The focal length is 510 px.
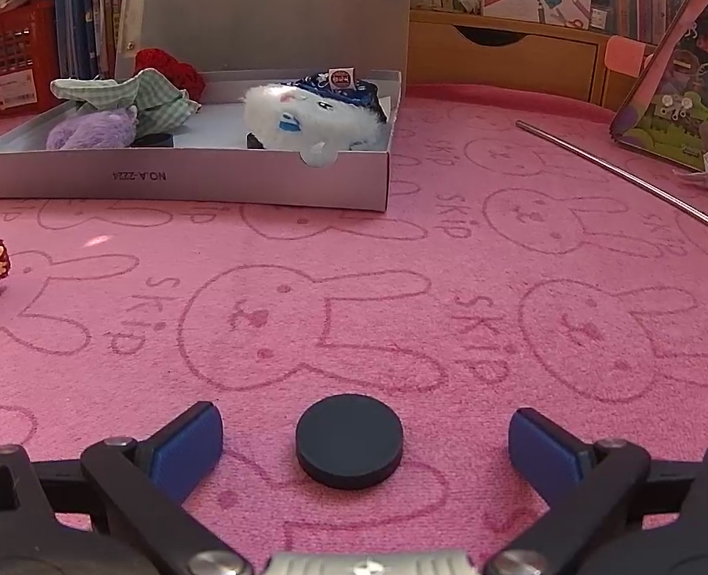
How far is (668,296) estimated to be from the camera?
0.23 metres

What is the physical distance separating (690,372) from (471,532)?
0.12 m

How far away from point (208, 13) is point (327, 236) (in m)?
0.36

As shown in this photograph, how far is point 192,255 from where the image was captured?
0.25 meters

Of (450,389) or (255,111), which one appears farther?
(255,111)

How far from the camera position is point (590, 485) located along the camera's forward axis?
0.07 meters

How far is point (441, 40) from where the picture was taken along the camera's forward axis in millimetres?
491

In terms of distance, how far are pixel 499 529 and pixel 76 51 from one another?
2.082 ft

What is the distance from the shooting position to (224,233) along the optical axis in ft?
0.87

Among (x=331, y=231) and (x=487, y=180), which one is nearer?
(x=331, y=231)

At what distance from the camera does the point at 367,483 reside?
14.4 centimetres

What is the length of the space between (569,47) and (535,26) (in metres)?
0.04

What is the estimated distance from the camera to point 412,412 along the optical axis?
170mm

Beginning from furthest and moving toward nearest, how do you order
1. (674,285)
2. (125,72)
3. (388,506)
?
(125,72)
(674,285)
(388,506)

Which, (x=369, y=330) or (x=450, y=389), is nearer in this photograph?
(x=450, y=389)

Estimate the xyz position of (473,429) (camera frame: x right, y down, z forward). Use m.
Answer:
(0.039, 0.046, 0.163)

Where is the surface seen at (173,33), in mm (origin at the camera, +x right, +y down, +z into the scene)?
(-193, -269, 484)

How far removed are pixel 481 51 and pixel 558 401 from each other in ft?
1.41

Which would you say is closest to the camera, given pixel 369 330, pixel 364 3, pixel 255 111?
pixel 369 330

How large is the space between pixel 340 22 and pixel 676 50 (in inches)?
12.44

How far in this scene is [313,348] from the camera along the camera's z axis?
0.644ft

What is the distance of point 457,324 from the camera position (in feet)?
0.68

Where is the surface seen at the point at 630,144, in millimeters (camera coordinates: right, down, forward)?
(248, -129, 410)
